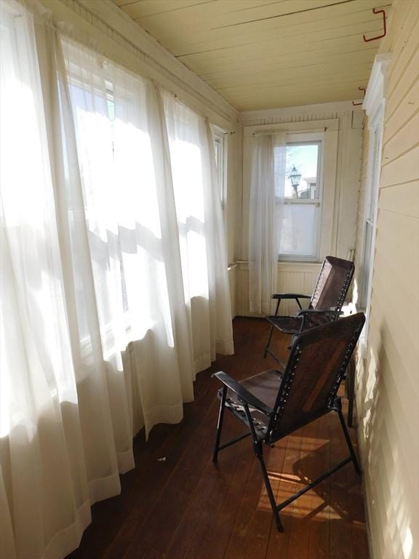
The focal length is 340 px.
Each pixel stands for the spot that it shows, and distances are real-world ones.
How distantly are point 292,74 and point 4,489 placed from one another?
3.28 m

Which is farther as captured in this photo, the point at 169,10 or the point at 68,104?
the point at 169,10

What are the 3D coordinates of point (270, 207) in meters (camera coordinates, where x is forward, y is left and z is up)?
(4.14, -0.73, 0.86)

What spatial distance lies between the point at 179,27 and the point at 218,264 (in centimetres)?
185

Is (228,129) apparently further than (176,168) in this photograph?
Yes

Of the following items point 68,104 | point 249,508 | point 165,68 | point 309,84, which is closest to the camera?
point 68,104

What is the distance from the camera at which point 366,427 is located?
1852 millimetres

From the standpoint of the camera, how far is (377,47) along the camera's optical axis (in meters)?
2.35

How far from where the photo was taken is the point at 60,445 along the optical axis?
1412mm

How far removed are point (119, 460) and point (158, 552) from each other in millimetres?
529

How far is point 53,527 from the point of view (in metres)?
1.44

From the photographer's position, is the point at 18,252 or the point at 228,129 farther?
the point at 228,129

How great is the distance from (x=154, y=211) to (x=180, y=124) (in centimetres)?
85

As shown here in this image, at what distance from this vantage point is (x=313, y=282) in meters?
4.25

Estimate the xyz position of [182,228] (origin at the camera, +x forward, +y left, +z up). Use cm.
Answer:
(268, 21, 39)

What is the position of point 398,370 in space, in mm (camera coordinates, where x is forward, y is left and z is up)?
(1189, -656, -316)

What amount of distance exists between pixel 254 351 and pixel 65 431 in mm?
2337

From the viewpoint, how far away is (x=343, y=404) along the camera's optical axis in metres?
2.63

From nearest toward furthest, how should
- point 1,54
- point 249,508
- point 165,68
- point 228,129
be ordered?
point 1,54 < point 249,508 < point 165,68 < point 228,129

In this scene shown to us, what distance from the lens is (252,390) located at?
2.02 m

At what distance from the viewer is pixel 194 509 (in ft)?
5.65

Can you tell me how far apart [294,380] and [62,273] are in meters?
1.11

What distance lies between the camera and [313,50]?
2.40 m
